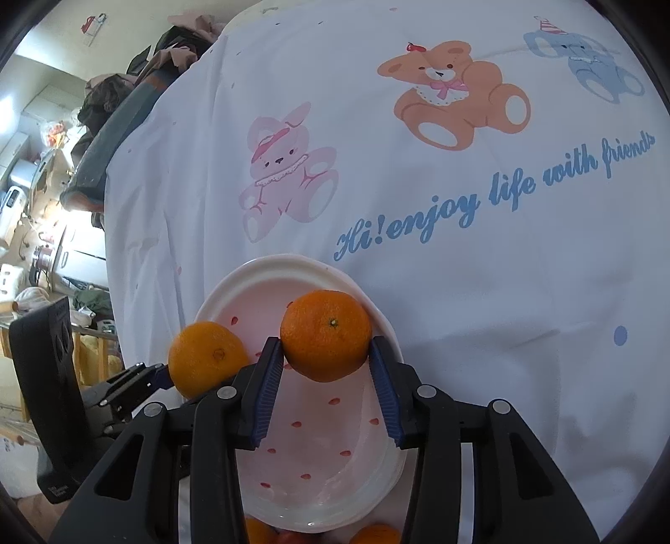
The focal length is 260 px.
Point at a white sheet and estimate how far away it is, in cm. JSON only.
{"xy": [534, 299], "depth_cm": 9.5}
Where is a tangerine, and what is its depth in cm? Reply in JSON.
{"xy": [326, 327], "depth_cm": 11.4}
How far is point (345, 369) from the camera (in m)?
0.113
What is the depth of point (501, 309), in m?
0.104
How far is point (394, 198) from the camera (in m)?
0.151
